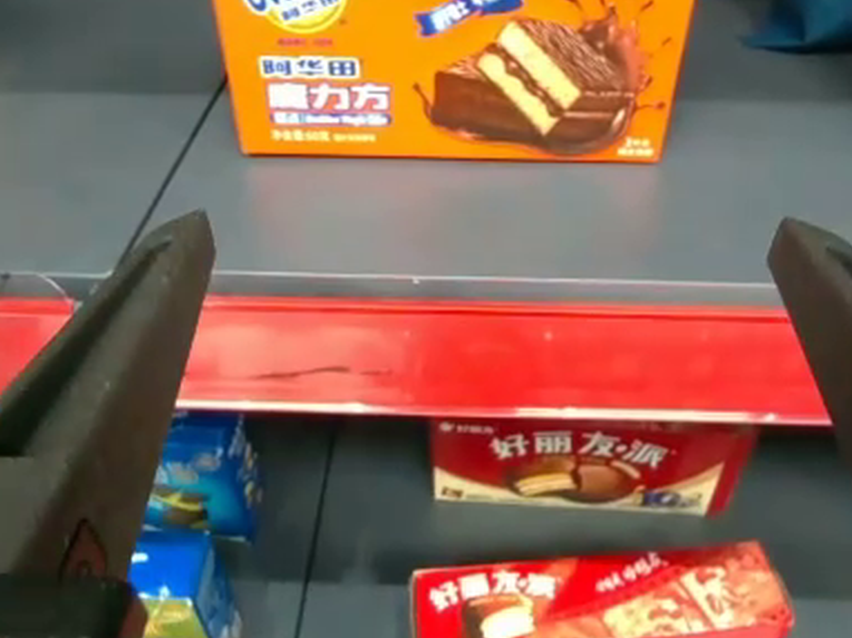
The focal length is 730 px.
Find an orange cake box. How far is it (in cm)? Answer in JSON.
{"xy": [456, 7], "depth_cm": 28.3}
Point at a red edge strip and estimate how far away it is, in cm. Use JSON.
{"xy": [297, 353], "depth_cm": 25.3}
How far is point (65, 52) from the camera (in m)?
0.395
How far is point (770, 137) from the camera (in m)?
0.330
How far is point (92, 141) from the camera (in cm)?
32.3
